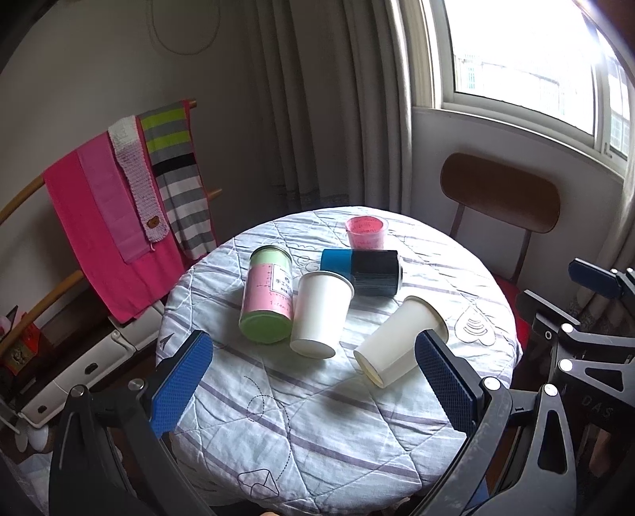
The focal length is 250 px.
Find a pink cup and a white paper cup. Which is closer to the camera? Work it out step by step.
Pink cup: at (367, 232), depth ≈ 38.4 cm
White paper cup: at (325, 293), depth ≈ 27.6 cm
Comparison: 27.6 < 38.4
Closer: white paper cup
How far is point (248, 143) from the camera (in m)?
1.306
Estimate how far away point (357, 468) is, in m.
0.163
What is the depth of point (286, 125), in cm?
109.2
